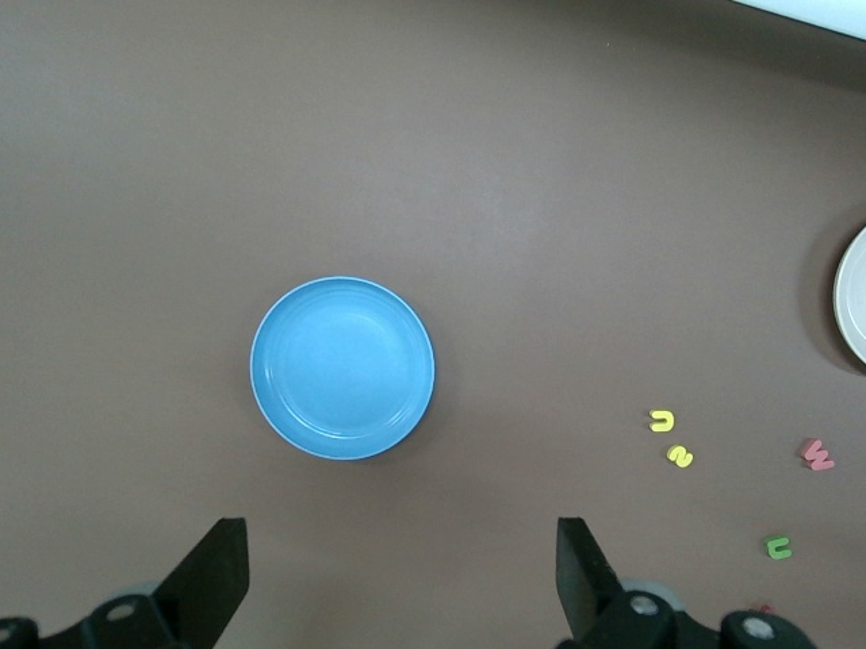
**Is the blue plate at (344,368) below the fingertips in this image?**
no

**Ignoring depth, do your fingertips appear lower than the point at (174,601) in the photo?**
no

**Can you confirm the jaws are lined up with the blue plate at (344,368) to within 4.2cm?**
no

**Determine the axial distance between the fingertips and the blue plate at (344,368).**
16.4in

